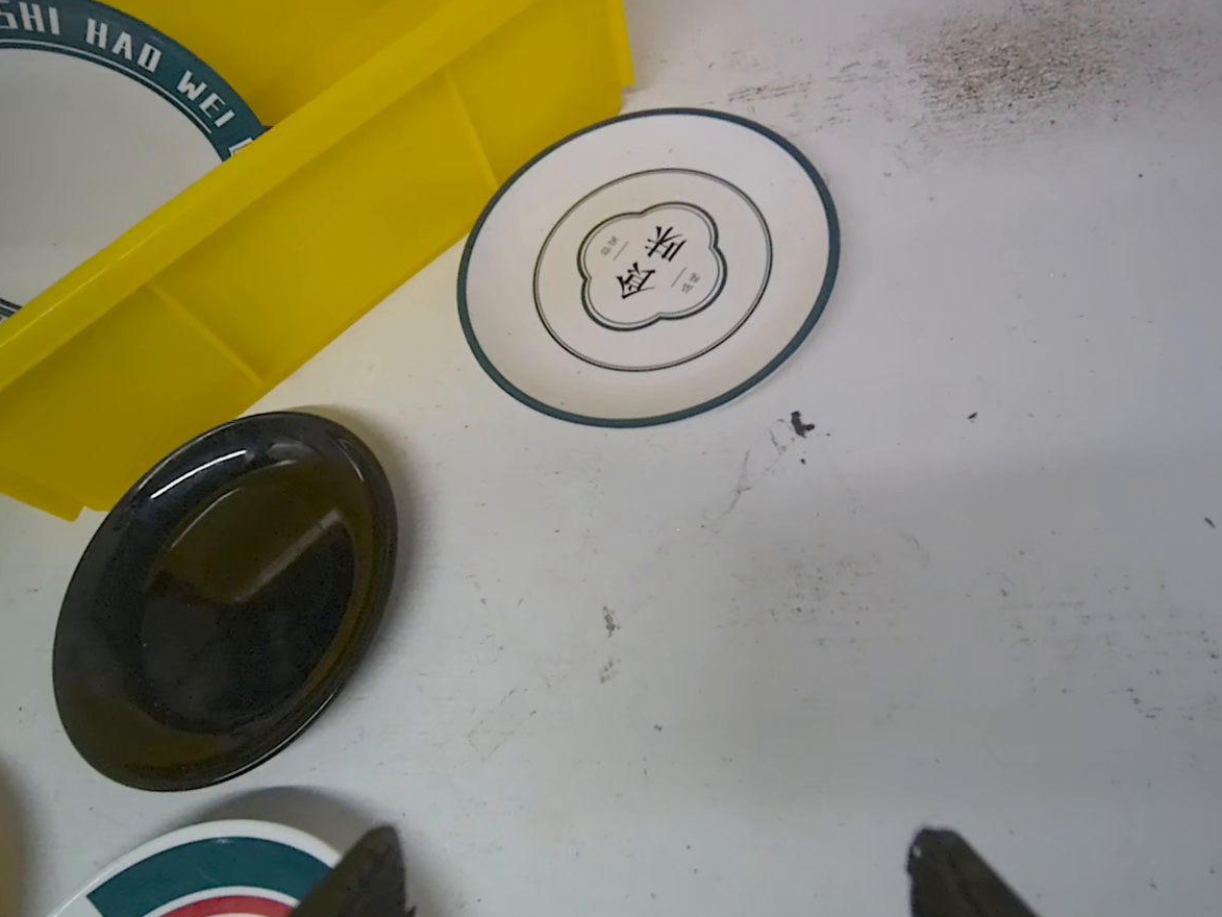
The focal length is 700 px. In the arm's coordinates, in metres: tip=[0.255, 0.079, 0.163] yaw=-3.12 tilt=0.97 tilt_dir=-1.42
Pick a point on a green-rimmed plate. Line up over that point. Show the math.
Green-rimmed plate: at (36, 127)
Going straight down, the gripper lands at: (731, 864)
Error right in the image ≈ -0.285 m
Error up in the image ≈ 0.273 m
Image right, in the arm's axes = (cos(yaw), sin(yaw)) = (cos(-3.12), sin(-3.12)) = (-1.000, -0.022)
Image up, in the arm's axes = (-sin(yaw), cos(yaw)) = (0.022, -1.000)
Move = error right * image right + error up * image up = -0.285 * (-1.000, -0.022) + 0.273 * (0.022, -1.000) = (0.291, -0.267) m
New position = tip + move = (0.255, 0.079) + (0.291, -0.267) = (0.546, -0.188) m
Length of the move = sqrt(0.291^2 + (-0.267)^2) = 0.395 m
Lined up to begin with (within 0.02 m)? 0.395 >= 0.02, so no
